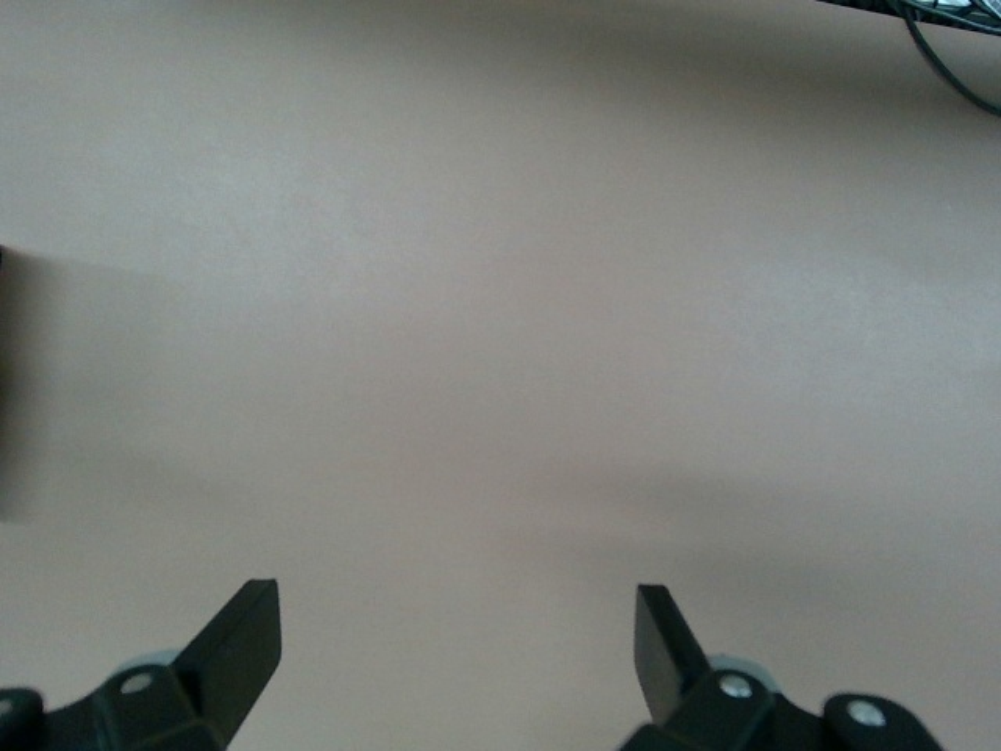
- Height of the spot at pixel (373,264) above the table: 0 mm.
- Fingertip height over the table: 400 mm.
